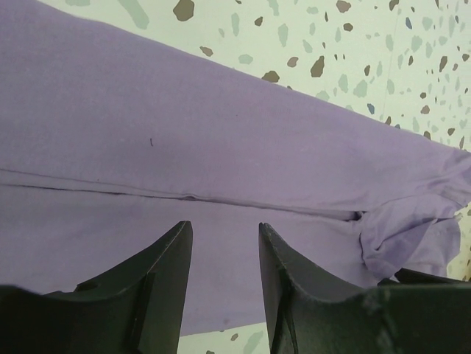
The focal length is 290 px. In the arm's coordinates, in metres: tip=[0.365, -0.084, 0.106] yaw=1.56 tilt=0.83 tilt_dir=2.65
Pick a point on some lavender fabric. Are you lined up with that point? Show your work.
Lavender fabric: pixel (110, 110)
Where the gripper would land if lowered vertically: (174, 195)
Offset right in the picture ≈ -0.046 m
Offset up in the picture ≈ 0.065 m
Picture right, in the arm's axes = (cos(yaw), sin(yaw)) = (cos(1.56), sin(1.56)) = (0.011, 1.000)
Picture up, in the arm's axes = (-sin(yaw), cos(yaw)) = (-1.000, 0.011)
Move = offset right * picture right + offset up * picture up = -0.046 * (0.011, 1.000) + 0.065 * (-1.000, 0.011) = (-0.066, -0.045) m
Goal = tip + move = (0.365, -0.084) + (-0.066, -0.045) = (0.299, -0.129) m
Length of the move = sqrt((-0.066)^2 + (-0.045)^2) = 0.080 m
Lined up (within 0.02 m)? 0.080 >= 0.02, so no
